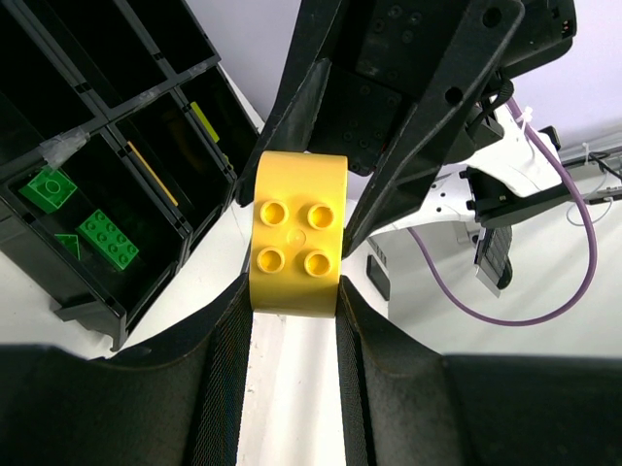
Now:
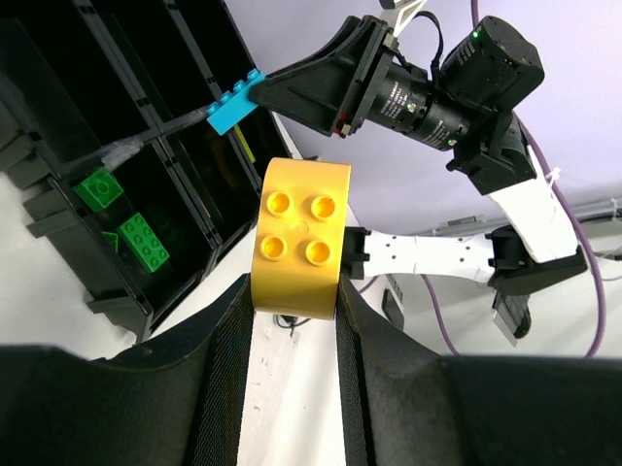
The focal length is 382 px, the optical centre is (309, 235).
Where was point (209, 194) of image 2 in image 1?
[174, 180]
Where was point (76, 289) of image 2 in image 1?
[40, 299]
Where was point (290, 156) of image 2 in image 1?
[257, 133]
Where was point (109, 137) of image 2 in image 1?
[51, 130]
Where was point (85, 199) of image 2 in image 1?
[34, 201]
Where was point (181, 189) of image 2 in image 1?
[140, 179]
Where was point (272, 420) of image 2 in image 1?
[268, 400]
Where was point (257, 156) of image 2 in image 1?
[220, 135]
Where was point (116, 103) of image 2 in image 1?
[52, 91]
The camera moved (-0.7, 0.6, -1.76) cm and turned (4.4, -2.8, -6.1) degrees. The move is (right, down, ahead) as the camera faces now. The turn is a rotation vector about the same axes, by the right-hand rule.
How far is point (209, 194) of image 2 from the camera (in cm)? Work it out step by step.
In image 1: (174, 180)
Lens distortion: small
Corrected for the turn = (174, 180) rotated by (-4.4, 2.8, 6.1) degrees = (201, 198)
Parallax in x = 201 - 209 = -8 px, too small to triangulate
Depth by eye: about 54.6 cm
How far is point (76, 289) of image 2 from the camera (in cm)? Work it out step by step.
In image 1: (40, 299)
Lens distortion: small
Corrected for the turn = (40, 299) rotated by (-4.4, 2.8, 6.1) degrees = (57, 299)
Parallax in x = 57 - 76 = -19 px
Pixels from centre = 57 - 309 = -252 px
Depth = (focal length * move right - pixels from centre * move ahead) / parallax = (382 * (-0.7) - (-252) * (-1.76)) / (-19) = (-267.4 - 443.52) / (-19) = -710.92 / (-19) = 37.4 cm
